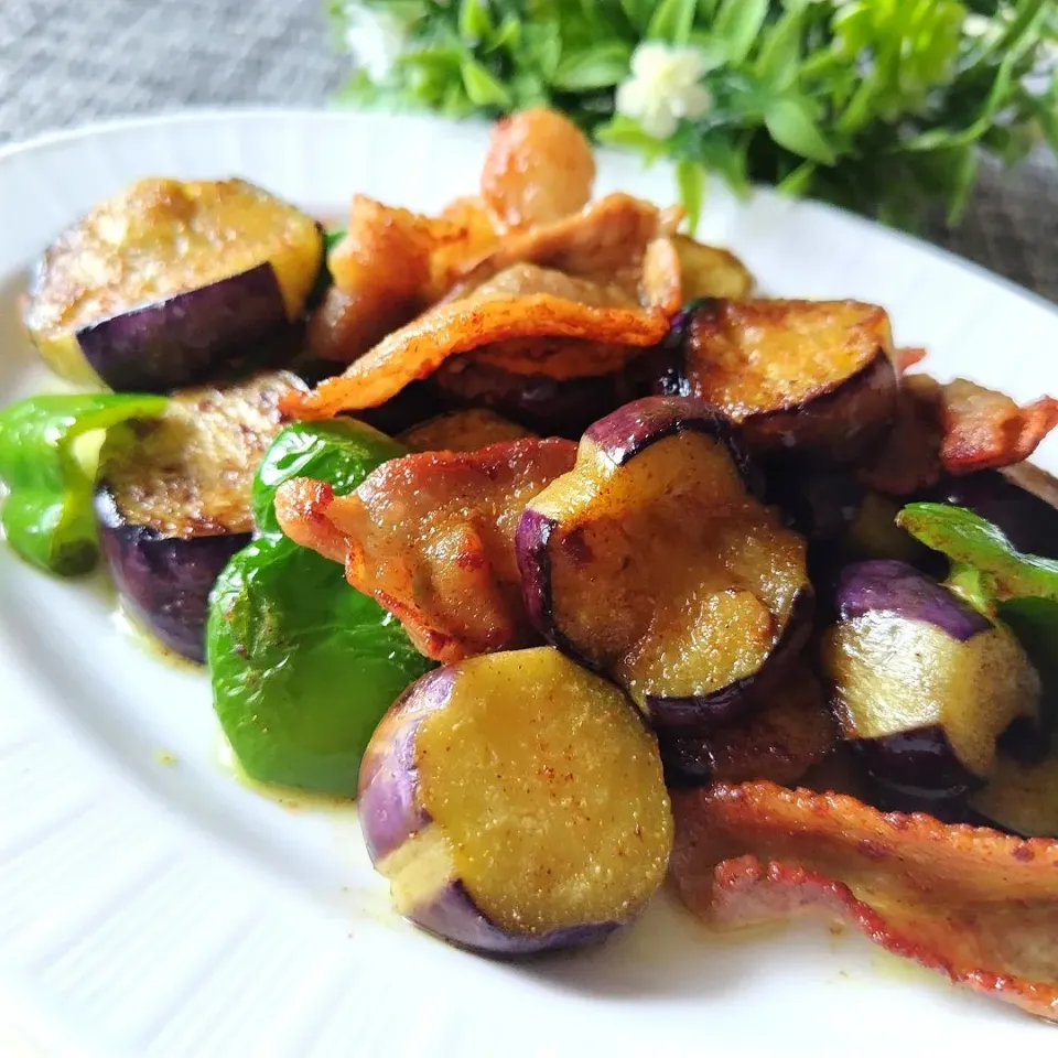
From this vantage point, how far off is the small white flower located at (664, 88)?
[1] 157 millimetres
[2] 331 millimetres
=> [2]
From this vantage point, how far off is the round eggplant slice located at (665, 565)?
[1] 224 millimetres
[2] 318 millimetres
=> [1]
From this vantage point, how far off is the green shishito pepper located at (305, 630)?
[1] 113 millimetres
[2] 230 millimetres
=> [2]
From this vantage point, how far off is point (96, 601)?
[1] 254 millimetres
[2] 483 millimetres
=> [1]
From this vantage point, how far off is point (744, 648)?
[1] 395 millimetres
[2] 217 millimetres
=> [2]
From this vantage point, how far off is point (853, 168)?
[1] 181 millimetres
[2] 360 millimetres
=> [2]
